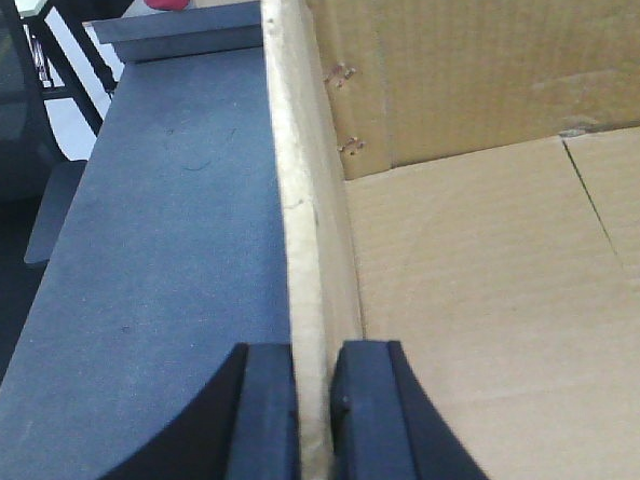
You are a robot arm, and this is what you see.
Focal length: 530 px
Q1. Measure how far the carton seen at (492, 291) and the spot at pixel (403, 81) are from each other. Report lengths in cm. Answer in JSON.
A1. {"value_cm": 13}

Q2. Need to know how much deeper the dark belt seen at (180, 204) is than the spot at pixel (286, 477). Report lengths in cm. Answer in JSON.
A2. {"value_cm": 57}

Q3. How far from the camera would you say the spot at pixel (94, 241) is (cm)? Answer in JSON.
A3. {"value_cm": 64}

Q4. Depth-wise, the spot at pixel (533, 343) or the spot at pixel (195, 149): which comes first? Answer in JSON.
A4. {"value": "spot at pixel (533, 343)"}

